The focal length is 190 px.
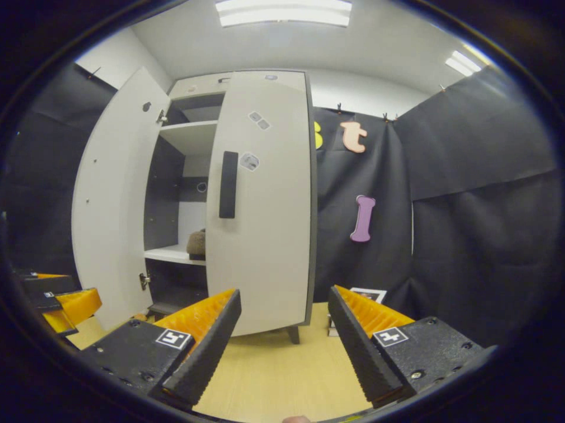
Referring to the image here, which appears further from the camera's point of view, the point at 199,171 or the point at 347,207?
the point at 347,207

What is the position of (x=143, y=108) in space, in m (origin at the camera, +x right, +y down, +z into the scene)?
(-0.406, -0.348, 0.354)

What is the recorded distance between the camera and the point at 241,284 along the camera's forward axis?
1.318 ft

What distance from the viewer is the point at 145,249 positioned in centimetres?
45.9

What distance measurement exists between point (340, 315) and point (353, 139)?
131.4cm

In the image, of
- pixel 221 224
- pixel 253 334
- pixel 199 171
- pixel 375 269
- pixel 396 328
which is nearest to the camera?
pixel 396 328

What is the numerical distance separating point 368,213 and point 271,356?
0.998m

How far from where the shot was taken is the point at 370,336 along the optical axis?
72mm

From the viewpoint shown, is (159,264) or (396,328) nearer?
(396,328)

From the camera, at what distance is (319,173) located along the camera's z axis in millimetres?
1119

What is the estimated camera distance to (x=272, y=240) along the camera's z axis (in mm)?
438

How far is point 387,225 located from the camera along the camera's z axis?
1053 mm

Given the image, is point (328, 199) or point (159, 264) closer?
point (159, 264)

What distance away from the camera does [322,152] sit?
3.762 ft

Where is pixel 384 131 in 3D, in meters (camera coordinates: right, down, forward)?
(0.773, -0.690, 1.156)

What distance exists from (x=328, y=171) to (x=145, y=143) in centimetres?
98.2

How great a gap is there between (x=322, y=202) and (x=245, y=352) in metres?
0.942

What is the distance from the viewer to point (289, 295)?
0.436m

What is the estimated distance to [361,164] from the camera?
1.133m

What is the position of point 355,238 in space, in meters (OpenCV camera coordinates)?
(0.437, 0.184, 1.060)

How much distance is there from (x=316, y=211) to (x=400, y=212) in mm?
873

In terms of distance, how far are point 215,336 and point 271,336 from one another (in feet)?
1.838

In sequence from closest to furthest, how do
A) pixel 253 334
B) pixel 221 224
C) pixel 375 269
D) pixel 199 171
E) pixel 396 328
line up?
pixel 396 328 → pixel 221 224 → pixel 253 334 → pixel 199 171 → pixel 375 269
